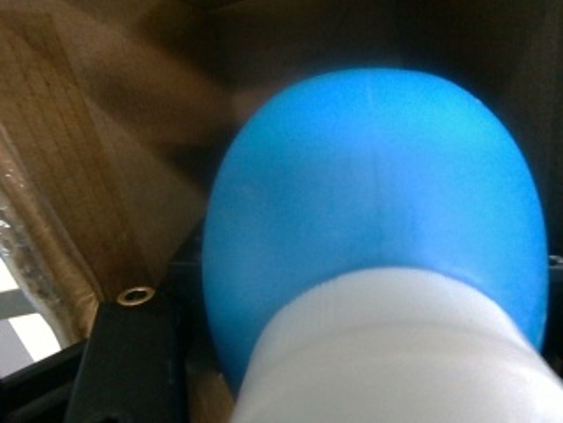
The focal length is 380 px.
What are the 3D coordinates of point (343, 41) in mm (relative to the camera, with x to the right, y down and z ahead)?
(30, -82, 181)

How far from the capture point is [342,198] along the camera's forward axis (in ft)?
0.217

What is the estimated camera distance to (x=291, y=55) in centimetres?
18.6

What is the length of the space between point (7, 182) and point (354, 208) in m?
0.053

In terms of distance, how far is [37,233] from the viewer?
6.4cm

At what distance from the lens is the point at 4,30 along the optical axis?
2.48 inches

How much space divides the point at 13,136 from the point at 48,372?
0.041 metres

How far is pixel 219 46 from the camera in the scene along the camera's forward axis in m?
0.181

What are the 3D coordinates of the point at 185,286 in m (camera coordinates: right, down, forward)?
(-0.021, 0.016, 0.085)

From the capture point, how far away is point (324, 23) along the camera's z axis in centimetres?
18.0

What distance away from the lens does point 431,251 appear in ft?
0.211

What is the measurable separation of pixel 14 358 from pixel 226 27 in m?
0.301

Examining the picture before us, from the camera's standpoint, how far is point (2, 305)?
291 millimetres

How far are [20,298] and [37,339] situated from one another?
0.038m

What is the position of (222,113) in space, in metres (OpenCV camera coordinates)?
(-0.026, -0.044, 0.173)

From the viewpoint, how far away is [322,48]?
184 mm

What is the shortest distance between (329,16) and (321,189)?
0.143 metres
